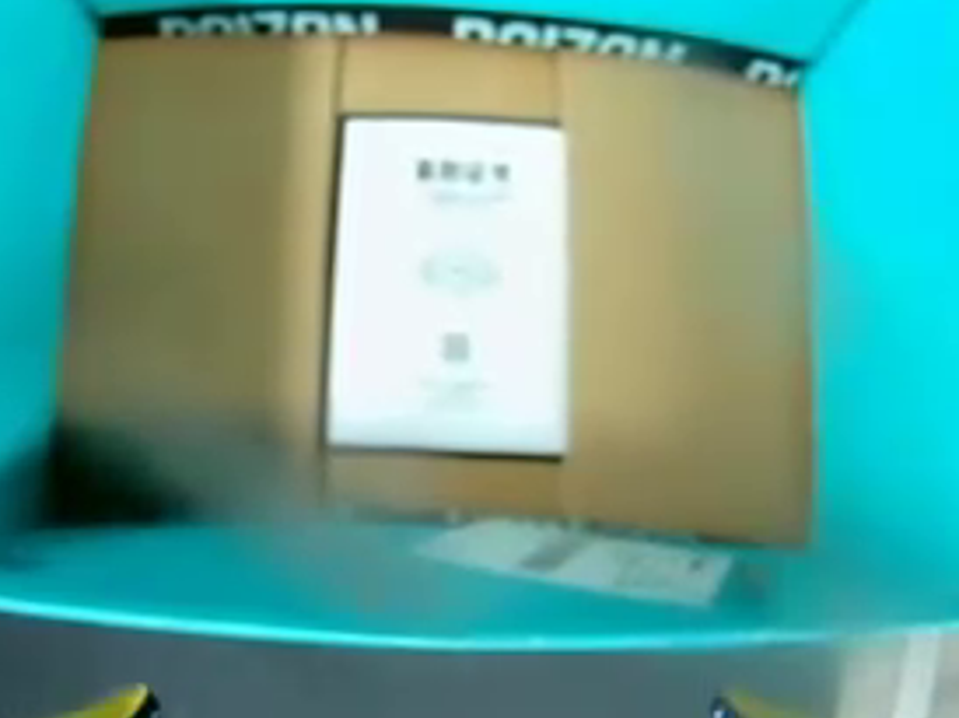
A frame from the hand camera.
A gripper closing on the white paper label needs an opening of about 0.112 metres.
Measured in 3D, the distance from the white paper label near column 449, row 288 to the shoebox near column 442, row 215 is 0.037 metres.
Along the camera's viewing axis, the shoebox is 0.347 metres out.
